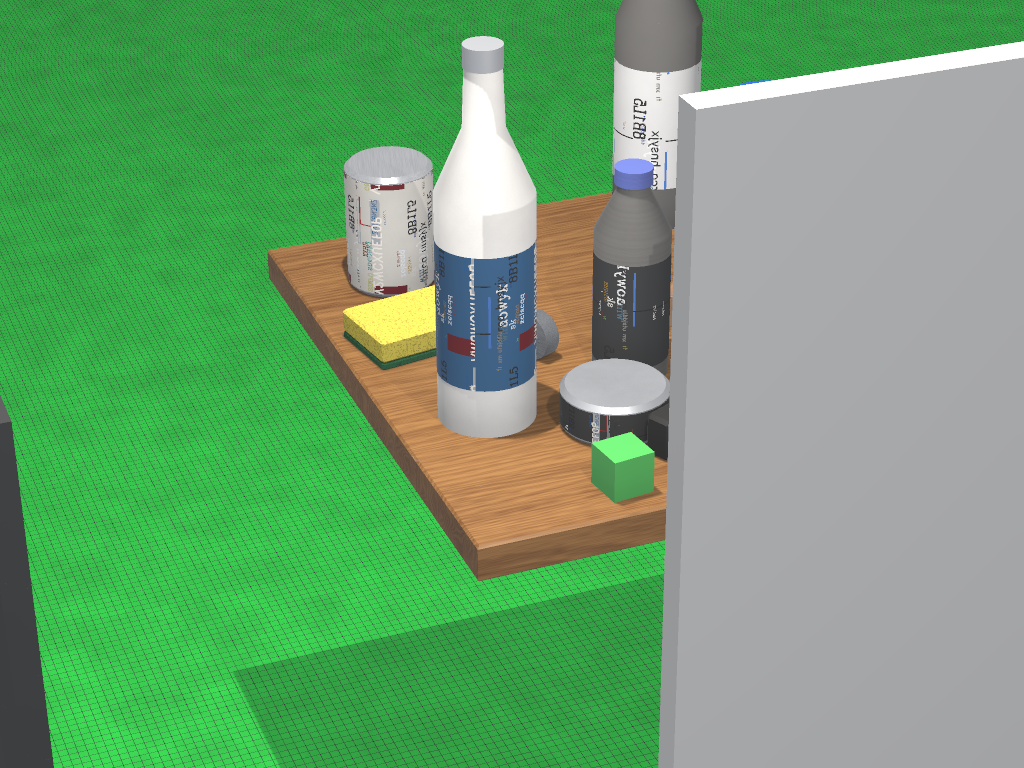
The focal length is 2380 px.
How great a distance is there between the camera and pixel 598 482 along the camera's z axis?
1730mm

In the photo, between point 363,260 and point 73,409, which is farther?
point 73,409

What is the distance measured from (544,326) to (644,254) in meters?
0.118

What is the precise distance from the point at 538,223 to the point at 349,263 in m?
0.206

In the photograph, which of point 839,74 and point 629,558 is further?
point 629,558

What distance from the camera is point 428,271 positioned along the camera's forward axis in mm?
2010

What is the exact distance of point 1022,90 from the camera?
122.8cm

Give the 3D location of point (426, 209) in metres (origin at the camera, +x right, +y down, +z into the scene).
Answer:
(-0.071, -0.145, 1.982)

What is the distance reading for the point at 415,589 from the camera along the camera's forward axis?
8.895 ft

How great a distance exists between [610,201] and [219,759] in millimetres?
893

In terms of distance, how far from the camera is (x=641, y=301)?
1833mm

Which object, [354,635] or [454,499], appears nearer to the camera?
[454,499]

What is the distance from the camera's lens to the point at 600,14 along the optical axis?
436.8 centimetres

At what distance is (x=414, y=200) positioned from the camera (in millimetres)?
1967

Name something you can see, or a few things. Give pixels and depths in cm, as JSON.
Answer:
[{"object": "can", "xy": [610, 399], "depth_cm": 177.8}]

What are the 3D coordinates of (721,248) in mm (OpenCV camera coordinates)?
(106, -69, 1203)

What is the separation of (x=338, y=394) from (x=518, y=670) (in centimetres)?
66.0

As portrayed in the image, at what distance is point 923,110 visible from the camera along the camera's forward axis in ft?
3.973
